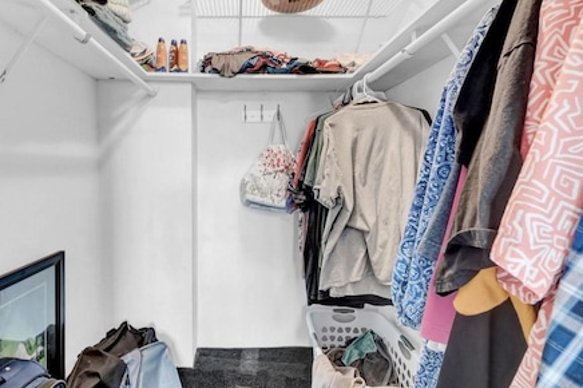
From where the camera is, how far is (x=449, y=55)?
57.5 inches

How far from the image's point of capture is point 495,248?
1.52 feet

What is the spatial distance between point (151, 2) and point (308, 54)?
997mm

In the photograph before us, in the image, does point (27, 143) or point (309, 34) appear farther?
point (309, 34)

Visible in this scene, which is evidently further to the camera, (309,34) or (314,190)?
(309,34)

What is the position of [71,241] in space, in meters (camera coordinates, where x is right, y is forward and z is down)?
(-1.06, 1.50, 0.23)

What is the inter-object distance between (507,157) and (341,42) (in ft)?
6.47

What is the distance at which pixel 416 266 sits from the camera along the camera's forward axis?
0.73 m

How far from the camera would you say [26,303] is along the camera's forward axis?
1.13 metres

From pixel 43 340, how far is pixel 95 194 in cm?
80

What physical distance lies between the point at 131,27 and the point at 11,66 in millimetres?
1085

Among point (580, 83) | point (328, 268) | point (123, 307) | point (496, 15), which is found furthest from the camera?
point (123, 307)

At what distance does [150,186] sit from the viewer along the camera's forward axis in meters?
1.87

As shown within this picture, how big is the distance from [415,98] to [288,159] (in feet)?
2.39

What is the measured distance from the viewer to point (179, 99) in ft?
6.08

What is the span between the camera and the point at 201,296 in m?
2.14

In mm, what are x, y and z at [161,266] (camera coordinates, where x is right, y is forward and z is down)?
(-766, 1888, 421)

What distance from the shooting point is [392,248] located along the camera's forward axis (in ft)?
4.97

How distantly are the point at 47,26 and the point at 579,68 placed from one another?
1380 mm

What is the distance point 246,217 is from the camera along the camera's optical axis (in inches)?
85.1

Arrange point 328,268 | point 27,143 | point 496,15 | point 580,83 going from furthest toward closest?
point 328,268 → point 27,143 → point 496,15 → point 580,83

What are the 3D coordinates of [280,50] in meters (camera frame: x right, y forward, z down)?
(-0.09, 2.18, -0.93)

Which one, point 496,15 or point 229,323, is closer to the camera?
point 496,15
